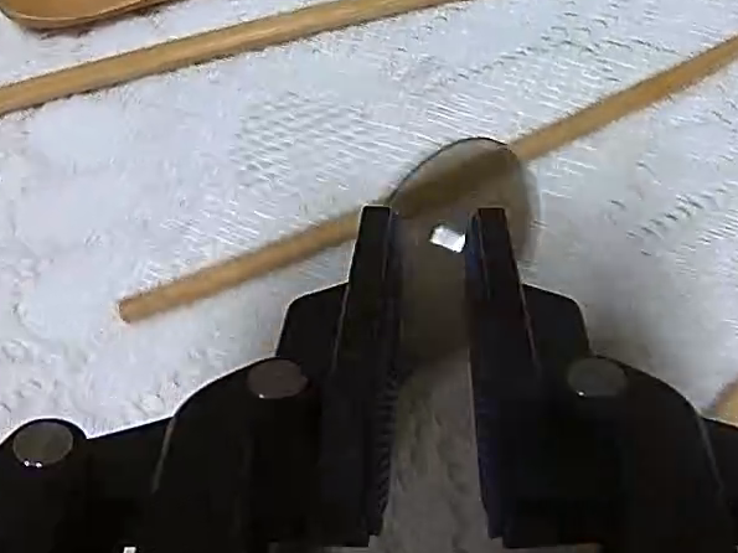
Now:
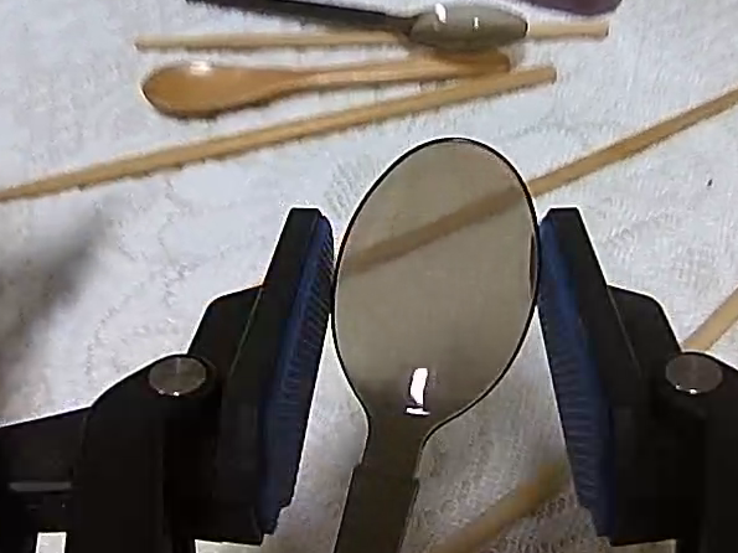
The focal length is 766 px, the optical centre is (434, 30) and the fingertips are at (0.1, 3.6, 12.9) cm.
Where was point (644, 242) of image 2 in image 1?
[695, 228]
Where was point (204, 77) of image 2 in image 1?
out of view
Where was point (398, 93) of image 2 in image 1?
out of view
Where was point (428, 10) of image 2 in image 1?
out of view
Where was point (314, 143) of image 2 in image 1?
[217, 68]
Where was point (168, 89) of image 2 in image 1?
out of view
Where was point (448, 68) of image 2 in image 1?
out of view
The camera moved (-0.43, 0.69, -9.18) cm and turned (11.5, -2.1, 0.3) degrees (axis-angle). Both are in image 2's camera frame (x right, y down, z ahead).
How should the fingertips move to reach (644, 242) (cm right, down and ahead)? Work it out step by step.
Match in image 1: (695, 228)
Lens distortion: large, but it mostly cancels out here
Corrected for the turn = (695, 228) rotated by (-11.5, 2.1, -0.3) degrees = (750, 406)
Disparity in y = 406 - 242 = 164 px
Pixels from centre = 406 - 30 = 376 px
Depth = (focal length * move down - pixels from centre * move ahead) / disparity = (766 * 0.69 - 376 * (-9.18)) / 164 = (528.54 - (-3451.68)) / 164 = 3980.22 / 164 = 24.3 cm
Right of the camera: about 7.1 cm
Down from the camera: about 7.1 cm
From the fingertips = (right, down, depth) - fingertips = (7.1, 7.1, 24.3) - (0.1, 3.6, 12.9) = (7.0, 3.5, 11.4) cm
Between the fingers? no
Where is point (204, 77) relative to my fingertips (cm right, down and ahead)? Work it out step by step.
Match in image 1: out of view, so can't triangulate
Depth: about 29.8 cm
Right of the camera: about -9.3 cm
Down from the camera: about 1.9 cm
From the fingertips = (right, down, depth) - fingertips = (-9.3, 1.9, 29.8) - (0.1, 3.6, 12.9) = (-9.4, -1.7, 16.9) cm
Between the fingers? no
